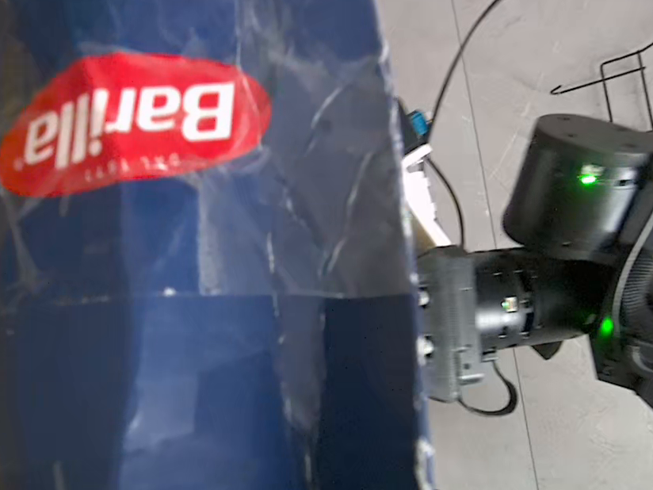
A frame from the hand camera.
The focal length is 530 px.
<question>Of the point at (532, 80) and the point at (582, 294), which sits deeper in the scene?</question>
<answer>The point at (532, 80).</answer>
<question>If I'm looking through this camera, how far away is the point at (634, 63)?</question>
<answer>0.777 metres.</answer>
<question>Give me the depth of the point at (78, 80).</question>
<answer>0.059 metres.</answer>
<question>At what distance from the camera does the point at (376, 100) appear?</question>
<answer>0.072 metres.</answer>
<question>Estimate how far from the lens the point at (421, 4) is.</question>
<answer>0.878 metres.</answer>
